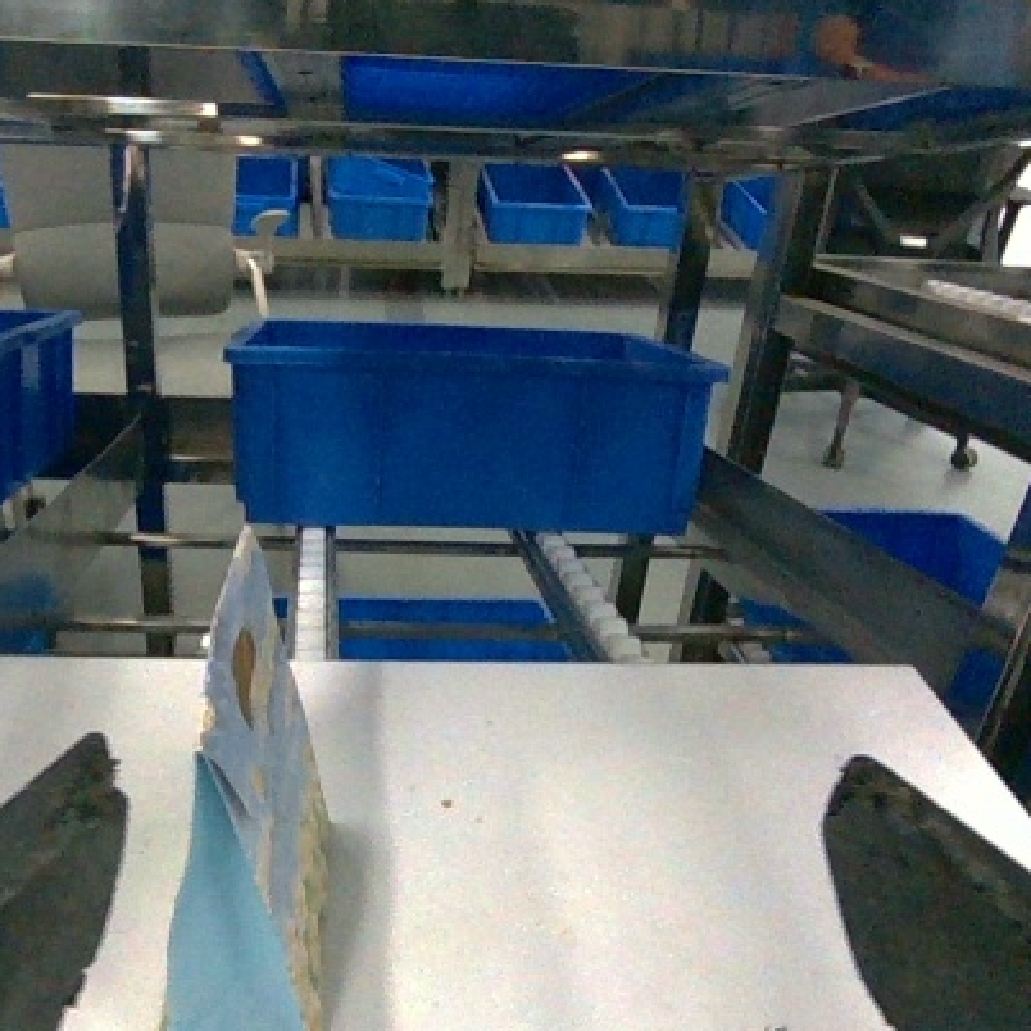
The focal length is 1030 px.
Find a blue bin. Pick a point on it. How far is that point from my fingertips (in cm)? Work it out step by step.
Where the fingertips would meet: pixel (474, 771), depth ≈ 10.1 cm
Blue bin: pixel (370, 424), depth ≈ 94.7 cm
Ahead = object depth - fingertip depth = 94.7 - 10.1 = 84.6 cm
Right of the fingertips ≈ -2.1 cm
Down from the fingertips ≈ -12.8 cm
Straight-line distance = √(ahead² + right² + down²) = √(84.6² + (-2.1)² + (-12.8)²) = 85.6 cm
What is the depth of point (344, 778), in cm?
49.6
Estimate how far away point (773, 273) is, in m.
1.099
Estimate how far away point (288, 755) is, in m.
0.387
